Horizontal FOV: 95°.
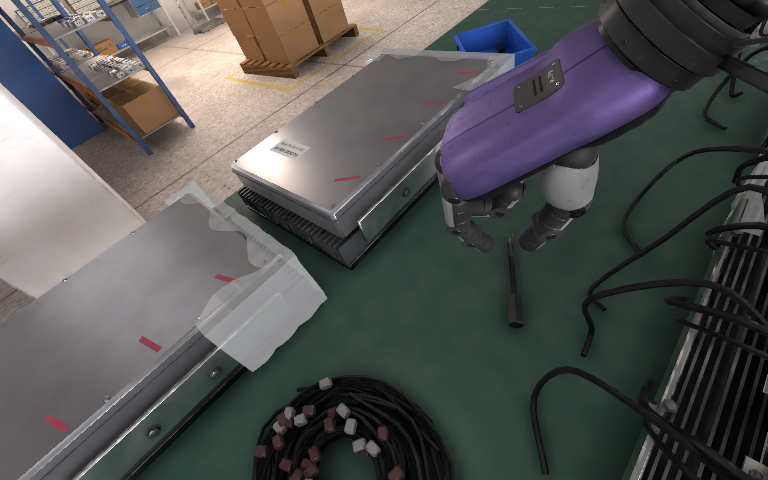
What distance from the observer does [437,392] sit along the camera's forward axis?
0.47m

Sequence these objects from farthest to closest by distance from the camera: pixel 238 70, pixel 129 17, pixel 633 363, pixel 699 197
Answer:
1. pixel 129 17
2. pixel 238 70
3. pixel 699 197
4. pixel 633 363

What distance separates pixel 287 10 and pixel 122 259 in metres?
3.51

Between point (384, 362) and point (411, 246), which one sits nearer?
point (384, 362)

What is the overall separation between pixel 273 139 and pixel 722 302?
32.31 inches

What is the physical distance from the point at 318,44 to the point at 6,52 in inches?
116.52

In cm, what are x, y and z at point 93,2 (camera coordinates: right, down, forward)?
(-503.9, -412.0, 610.6)

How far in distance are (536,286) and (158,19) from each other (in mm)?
9127

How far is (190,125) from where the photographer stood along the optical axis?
3397mm

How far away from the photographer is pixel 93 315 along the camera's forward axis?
56.2 centimetres

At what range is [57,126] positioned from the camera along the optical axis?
3.81 m

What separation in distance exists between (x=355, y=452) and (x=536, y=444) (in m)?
0.21

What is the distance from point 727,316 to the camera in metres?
0.30

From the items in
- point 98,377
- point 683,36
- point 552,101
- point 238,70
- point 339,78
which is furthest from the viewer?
point 238,70

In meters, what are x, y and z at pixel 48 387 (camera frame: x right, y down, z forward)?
(-0.463, 0.203, 0.485)

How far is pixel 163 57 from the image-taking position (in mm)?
5963

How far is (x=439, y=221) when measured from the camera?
0.68 metres

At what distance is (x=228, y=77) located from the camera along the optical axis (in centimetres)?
422.6

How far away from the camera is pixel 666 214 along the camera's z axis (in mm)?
559

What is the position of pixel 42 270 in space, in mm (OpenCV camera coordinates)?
(-1692, 151, 1744)

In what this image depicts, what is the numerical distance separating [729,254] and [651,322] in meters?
0.13

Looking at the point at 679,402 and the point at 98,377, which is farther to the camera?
the point at 98,377

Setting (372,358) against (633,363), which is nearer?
(633,363)
